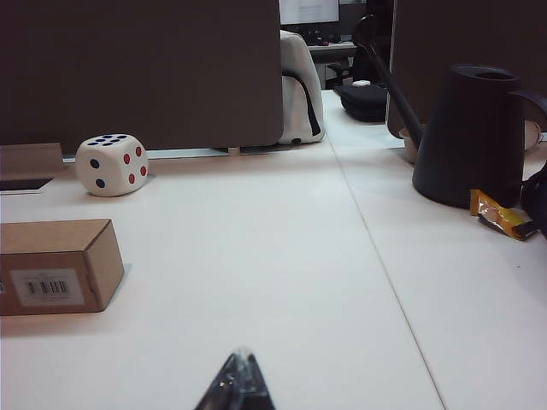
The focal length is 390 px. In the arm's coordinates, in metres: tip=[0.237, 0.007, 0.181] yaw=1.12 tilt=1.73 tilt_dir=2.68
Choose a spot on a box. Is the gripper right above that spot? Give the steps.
Box: pixel (55, 265)
Where the gripper would land: below the image
Error right in the image ≈ -0.200 m
Error up in the image ≈ 0.220 m
Image right, in the arm's axes = (cos(yaw), sin(yaw)) = (cos(1.12), sin(1.12)) = (0.436, 0.900)
Image up, in the arm's axes = (-sin(yaw), cos(yaw)) = (-0.900, 0.436)
Move = error right × image right + error up × image up = -0.200 × (0.436, 0.900) + 0.220 × (-0.900, 0.436) = (-0.285, -0.084) m
New position = tip + move = (0.237, 0.007) + (-0.285, -0.084) = (-0.048, -0.077) m
Distance to move = √((-0.285)² + (-0.084)²) = 0.297 m
Lined up (within 0.02 m)? 0.297 ≥ 0.02, so no
